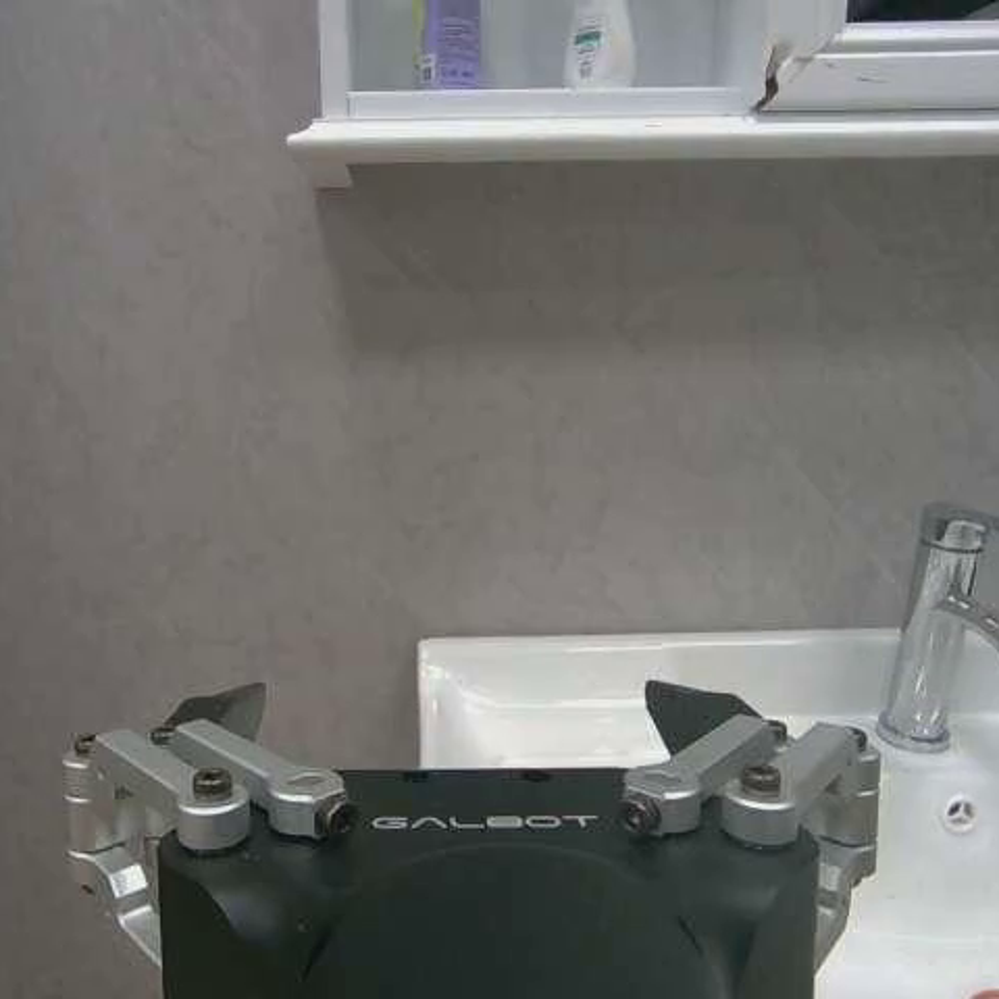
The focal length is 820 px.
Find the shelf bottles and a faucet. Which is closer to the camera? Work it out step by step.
Shelf bottles: pixel (452, 38), depth ≈ 53.0 cm
Faucet: pixel (943, 627), depth ≈ 61.1 cm
Comparison: 53.0 < 61.1
Answer: shelf bottles
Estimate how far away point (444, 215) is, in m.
0.630
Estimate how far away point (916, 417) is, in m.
0.664
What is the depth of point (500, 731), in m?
0.650
